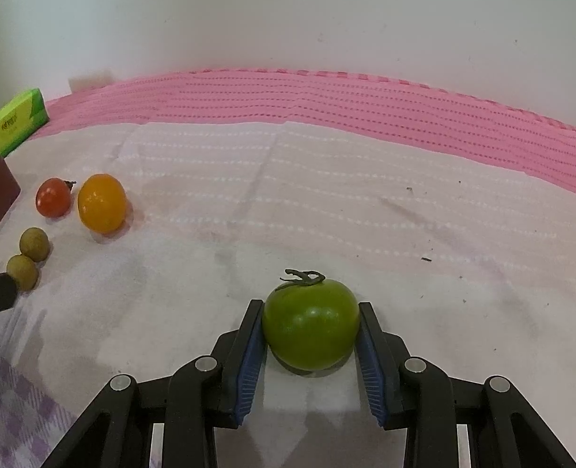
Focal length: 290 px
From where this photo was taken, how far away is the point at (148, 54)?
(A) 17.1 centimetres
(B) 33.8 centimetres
B
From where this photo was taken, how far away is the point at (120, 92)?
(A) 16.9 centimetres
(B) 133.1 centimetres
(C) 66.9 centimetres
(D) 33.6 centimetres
D
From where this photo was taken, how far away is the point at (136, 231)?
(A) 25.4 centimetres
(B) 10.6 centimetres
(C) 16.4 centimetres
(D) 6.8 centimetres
C
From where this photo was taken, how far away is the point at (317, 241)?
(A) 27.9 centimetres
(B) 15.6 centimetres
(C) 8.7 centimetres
B
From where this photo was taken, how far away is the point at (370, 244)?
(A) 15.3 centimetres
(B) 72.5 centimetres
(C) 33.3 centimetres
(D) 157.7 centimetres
A
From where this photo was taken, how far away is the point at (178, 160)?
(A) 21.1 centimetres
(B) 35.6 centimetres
A
